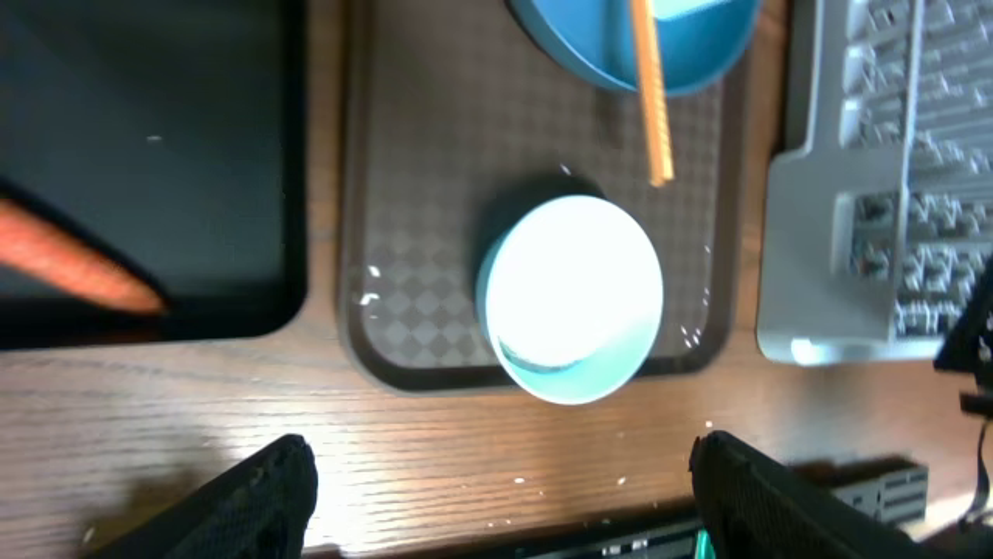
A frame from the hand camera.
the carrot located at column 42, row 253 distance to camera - 20.8 cm
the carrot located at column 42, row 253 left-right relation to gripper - left
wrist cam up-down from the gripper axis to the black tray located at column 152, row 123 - up 3.5 cm
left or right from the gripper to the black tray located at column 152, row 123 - left
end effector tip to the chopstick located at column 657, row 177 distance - 22.8 cm
